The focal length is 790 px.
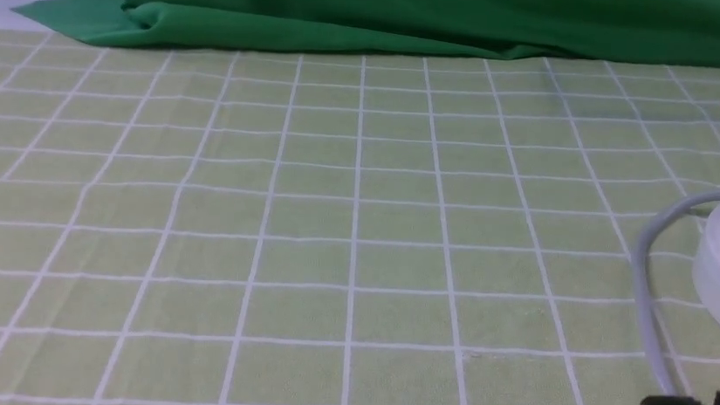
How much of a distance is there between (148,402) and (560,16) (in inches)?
17.61

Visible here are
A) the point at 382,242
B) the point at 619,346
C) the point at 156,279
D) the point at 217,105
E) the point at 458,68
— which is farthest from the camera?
the point at 458,68

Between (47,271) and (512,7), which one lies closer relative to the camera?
(47,271)

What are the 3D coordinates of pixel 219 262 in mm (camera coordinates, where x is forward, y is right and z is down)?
(390, -69, 30)

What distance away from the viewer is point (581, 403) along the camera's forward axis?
308 millimetres

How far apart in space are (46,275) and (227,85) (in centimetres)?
23.7

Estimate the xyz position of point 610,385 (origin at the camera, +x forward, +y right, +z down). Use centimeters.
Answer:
(31.8, 10.4, 7.6)

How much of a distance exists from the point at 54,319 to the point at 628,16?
0.467 metres

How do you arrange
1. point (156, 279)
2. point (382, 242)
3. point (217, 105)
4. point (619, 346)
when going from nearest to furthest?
point (619, 346) → point (156, 279) → point (382, 242) → point (217, 105)

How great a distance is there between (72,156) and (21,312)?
0.146m

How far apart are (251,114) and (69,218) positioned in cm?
15.5

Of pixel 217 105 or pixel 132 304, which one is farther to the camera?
pixel 217 105

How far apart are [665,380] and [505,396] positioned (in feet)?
0.221

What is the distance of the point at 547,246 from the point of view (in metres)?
0.405

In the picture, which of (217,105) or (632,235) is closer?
(632,235)

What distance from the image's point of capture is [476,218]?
1.406 feet

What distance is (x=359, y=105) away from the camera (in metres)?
0.554

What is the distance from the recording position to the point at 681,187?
458mm

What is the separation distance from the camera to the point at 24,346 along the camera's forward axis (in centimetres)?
33.5

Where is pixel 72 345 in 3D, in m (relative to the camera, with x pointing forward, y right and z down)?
(0.337, -0.121, 0.060)

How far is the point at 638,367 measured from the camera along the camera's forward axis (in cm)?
32.6

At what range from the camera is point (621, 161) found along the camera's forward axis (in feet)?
1.598

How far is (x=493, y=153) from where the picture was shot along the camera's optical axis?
19.52 inches
